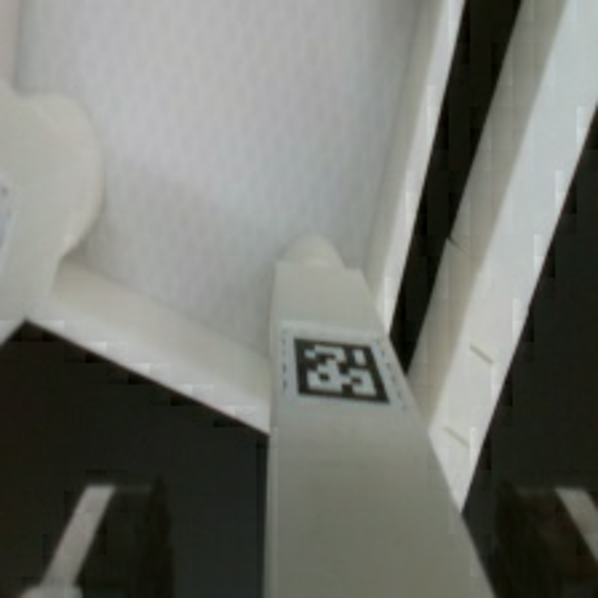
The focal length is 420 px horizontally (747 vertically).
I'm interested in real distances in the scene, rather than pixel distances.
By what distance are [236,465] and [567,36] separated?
15.6cm

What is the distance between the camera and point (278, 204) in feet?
0.56

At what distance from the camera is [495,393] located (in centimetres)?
15.3

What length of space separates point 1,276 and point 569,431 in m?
0.22

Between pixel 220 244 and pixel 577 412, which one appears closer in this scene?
pixel 220 244

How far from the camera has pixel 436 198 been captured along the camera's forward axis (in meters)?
0.17

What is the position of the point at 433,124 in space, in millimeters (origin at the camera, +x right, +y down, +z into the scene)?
(43, -31, 138)

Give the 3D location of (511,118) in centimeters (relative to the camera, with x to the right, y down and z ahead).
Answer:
(7.3, -3.5, 14.9)

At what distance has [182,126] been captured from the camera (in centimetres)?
16.4

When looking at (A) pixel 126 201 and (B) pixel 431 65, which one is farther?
(A) pixel 126 201

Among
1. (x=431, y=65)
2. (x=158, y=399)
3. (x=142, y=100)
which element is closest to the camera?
(x=431, y=65)

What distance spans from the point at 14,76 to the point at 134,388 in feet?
0.27

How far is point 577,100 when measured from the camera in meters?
0.14

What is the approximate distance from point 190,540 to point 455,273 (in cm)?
13.4

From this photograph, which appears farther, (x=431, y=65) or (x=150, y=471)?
(x=150, y=471)

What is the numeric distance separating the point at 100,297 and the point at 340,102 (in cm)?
10.1

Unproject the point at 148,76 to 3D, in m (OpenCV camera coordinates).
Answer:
(-0.059, -0.047, 0.160)

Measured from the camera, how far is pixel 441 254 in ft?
0.58

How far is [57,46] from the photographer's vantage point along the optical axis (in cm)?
15.7

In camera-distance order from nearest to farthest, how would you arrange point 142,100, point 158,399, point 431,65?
point 431,65
point 142,100
point 158,399

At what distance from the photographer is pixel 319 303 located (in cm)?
12.9

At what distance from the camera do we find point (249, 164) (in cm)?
16.8

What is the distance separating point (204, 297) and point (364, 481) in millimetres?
113
